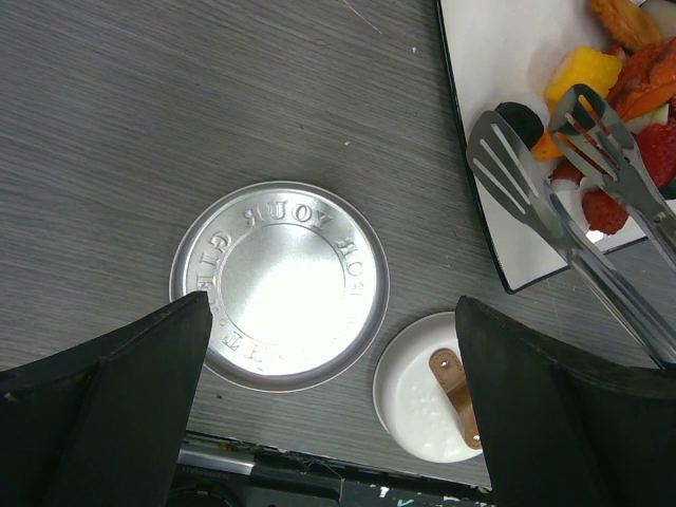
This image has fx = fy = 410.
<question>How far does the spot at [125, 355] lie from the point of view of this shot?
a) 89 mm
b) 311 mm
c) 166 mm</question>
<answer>a</answer>
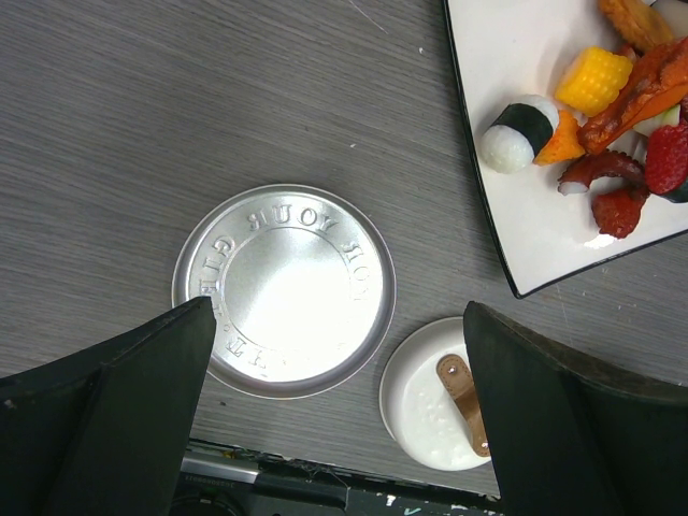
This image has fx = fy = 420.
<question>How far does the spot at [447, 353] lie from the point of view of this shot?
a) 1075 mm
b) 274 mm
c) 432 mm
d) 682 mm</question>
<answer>b</answer>
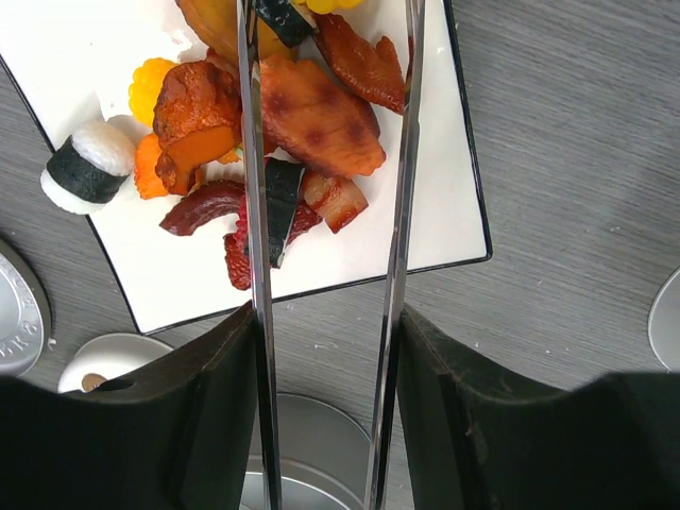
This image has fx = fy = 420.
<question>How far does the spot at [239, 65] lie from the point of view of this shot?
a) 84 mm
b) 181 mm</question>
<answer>b</answer>
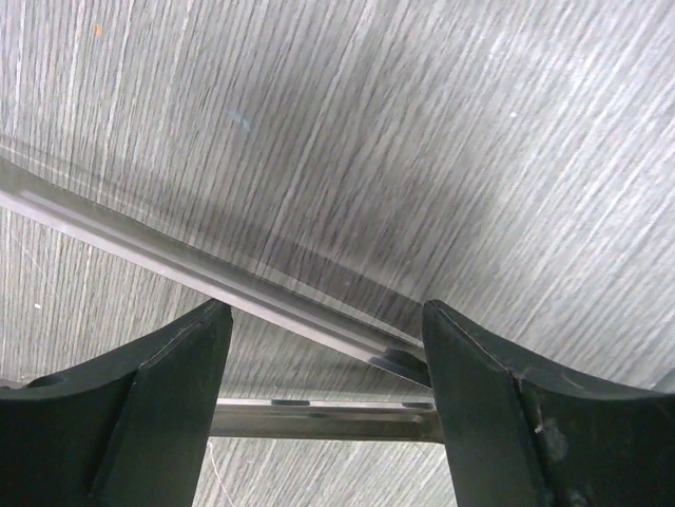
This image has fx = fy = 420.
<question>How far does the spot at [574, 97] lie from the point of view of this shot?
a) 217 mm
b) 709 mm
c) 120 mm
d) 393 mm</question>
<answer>c</answer>
